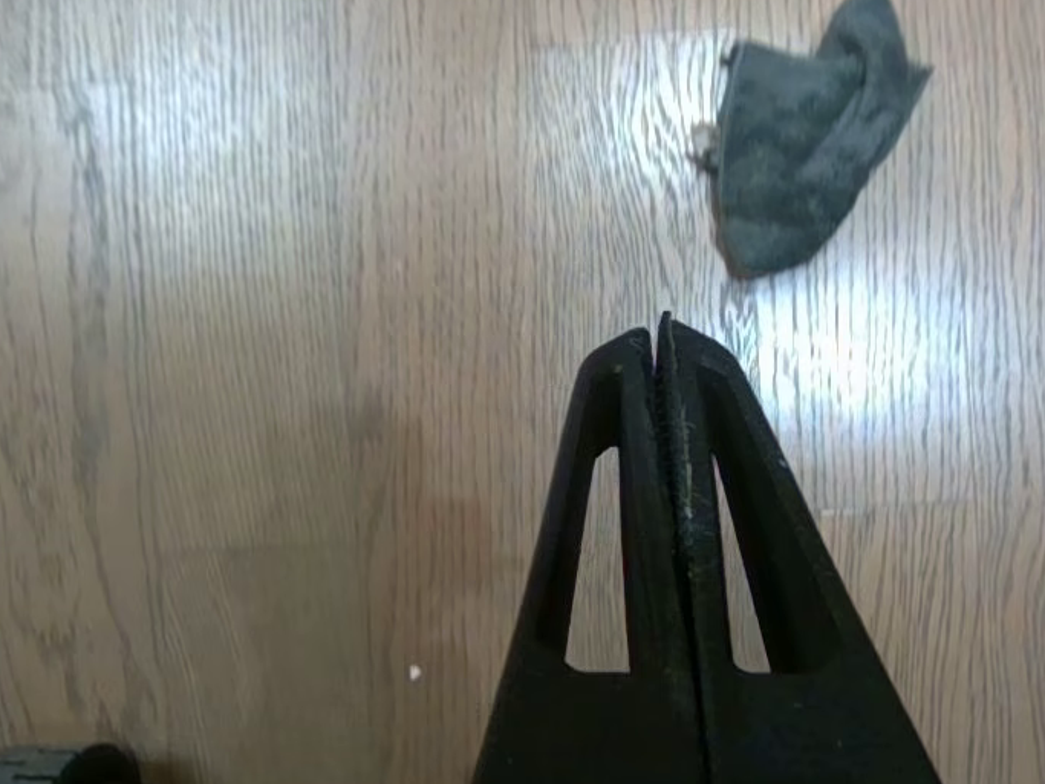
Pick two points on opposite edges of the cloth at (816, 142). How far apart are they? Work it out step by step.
Actual span ≈ 10.7 cm
Endpoints: (773, 46), (849, 215)
Span in pixels = √((849 - 773)² + (215 - 46)²) = 185 px
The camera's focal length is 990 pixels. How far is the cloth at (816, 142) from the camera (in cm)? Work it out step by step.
Depth = focal length × actual span / span in pixels = 990 × 10.7 / 185 = 57.3 cm
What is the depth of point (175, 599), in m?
0.614
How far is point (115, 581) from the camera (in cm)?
61.6
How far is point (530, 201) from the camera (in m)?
0.609
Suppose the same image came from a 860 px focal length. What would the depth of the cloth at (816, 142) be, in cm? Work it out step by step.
Depth = focal length × actual span / span in pixels = 860 × 10.7 / 185 = 49.7 cm
